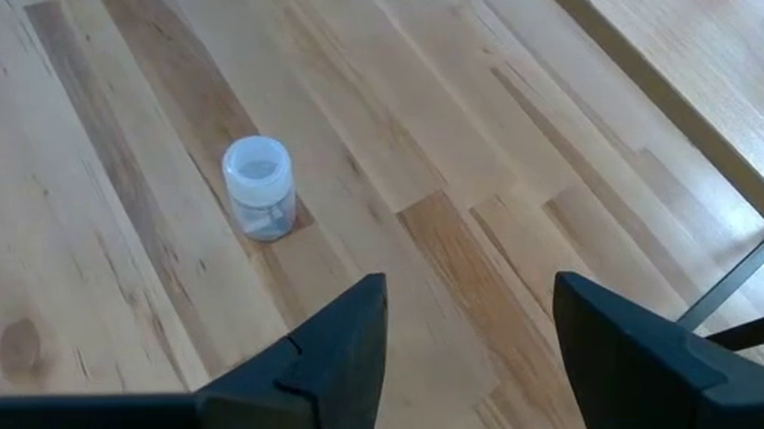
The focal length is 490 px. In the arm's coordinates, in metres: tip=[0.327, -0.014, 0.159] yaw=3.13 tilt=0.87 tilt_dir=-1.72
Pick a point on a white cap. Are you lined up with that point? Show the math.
White cap: pixel (263, 190)
Where the gripper would land if lowered straight down: (397, 399)
Error right in the image ≈ -0.075 m
Error up in the image ≈ 0.084 m
Image right, in the arm's axes = (cos(yaw), sin(yaw)) = (cos(3.13), sin(3.13)) = (-1.000, 0.012)
Image up, in the arm's axes = (-sin(yaw), cos(yaw)) = (-0.012, -1.000)
Move = error right × image right + error up × image up = -0.075 × (-1.000, 0.012) + 0.084 × (-0.012, -1.000) = (0.074, -0.085) m
New position = tip + move = (0.327, -0.014) + (0.074, -0.085) = (0.401, -0.099) m
Length of the move = √(0.074² + (-0.085)²) = 0.113 m
Lined up (within 0.02 m)? 0.113 ≥ 0.02, so no
